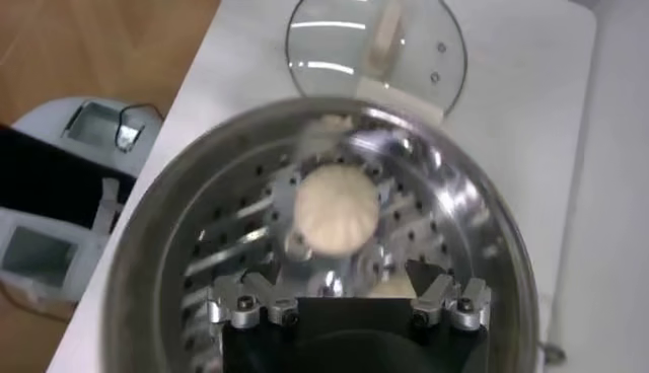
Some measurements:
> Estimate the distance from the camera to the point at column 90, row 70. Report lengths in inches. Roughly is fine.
Around 47 inches
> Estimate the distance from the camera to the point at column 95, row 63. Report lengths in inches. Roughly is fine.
Around 47 inches
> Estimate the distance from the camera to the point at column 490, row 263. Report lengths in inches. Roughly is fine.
Around 10 inches
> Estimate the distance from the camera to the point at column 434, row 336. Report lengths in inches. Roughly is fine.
Around 6 inches
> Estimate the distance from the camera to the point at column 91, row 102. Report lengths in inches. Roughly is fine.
Around 38 inches
